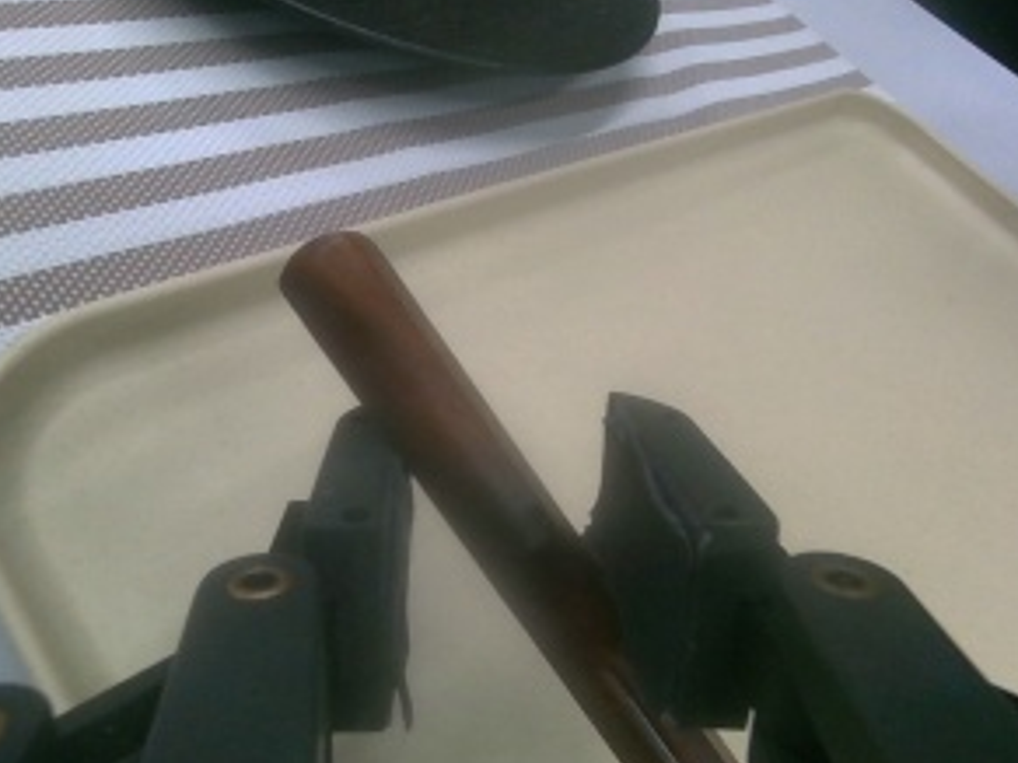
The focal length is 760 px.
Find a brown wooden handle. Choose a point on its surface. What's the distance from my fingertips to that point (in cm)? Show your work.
Where the fingertips would meet: at (498, 463), depth ≈ 11.4 cm
Brown wooden handle: at (393, 337), depth ≈ 8.4 cm
Forward = object depth - fingertip depth = 8.4 - 11.4 = -3.0 cm
Right of the fingertips ≈ -1.4 cm
Down from the fingertips ≈ -1.6 cm
Total distance = sqrt(forward^2 + right^2 + down^2) = sqrt((-3.0)^2 + (-1.4)^2 + (-1.6)^2) = 3.7 cm
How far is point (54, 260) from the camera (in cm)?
15.7
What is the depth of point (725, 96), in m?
0.31
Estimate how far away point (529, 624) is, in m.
0.09
